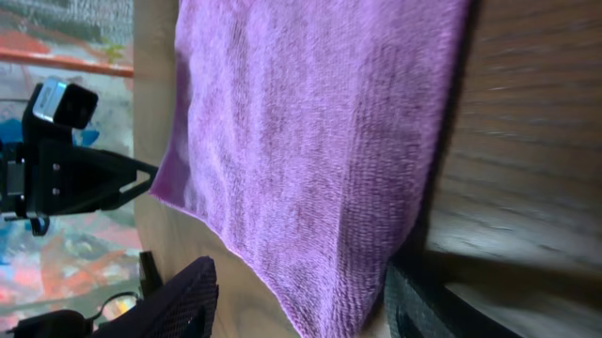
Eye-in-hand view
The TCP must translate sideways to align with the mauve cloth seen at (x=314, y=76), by 6 millimeters to the right.
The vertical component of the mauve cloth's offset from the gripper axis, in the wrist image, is 53 millimeters up.
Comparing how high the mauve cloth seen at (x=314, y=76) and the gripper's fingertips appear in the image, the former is higher.
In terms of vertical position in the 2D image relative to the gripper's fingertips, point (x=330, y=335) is further down.
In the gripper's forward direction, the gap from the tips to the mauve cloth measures 56 millimeters.
